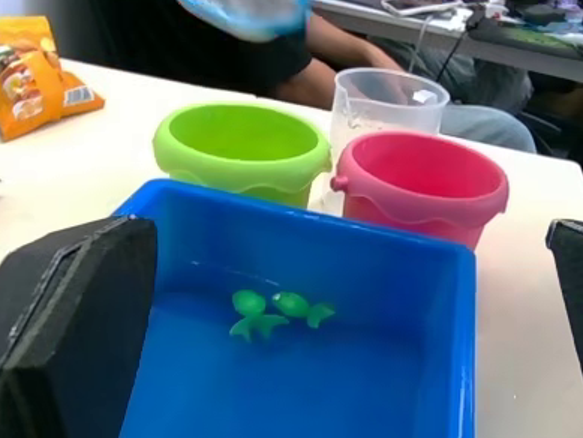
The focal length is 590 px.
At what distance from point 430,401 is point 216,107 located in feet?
0.896

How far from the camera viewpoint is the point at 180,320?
0.351m

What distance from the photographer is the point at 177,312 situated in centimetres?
35.8

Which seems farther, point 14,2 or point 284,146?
point 14,2

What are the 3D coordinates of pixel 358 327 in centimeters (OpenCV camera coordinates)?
(4.1, 6.6, 35.4)

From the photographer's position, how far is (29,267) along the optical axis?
2.79 inches

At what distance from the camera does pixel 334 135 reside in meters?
0.542

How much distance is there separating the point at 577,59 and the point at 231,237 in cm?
103.3

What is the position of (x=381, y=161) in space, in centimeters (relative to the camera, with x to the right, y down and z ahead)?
(6.7, -4.2, 44.1)

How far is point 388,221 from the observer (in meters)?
0.359

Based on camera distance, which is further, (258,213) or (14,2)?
(14,2)

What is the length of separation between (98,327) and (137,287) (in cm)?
1.7

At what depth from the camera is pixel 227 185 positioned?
0.359 m

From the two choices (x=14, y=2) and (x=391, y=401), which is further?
(x=14, y=2)

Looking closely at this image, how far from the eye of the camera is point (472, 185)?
418mm

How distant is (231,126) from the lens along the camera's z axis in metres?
0.454

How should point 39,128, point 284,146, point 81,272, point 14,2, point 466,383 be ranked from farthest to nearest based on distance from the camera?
point 14,2 > point 39,128 > point 284,146 > point 466,383 > point 81,272

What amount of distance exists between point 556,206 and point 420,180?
0.691 feet

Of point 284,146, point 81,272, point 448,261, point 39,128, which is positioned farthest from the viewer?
point 39,128

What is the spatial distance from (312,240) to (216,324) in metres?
0.076

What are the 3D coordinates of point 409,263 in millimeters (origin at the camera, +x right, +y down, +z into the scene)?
(67, 25, 329)

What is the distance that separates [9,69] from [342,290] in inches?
16.91

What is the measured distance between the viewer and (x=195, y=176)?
0.364m
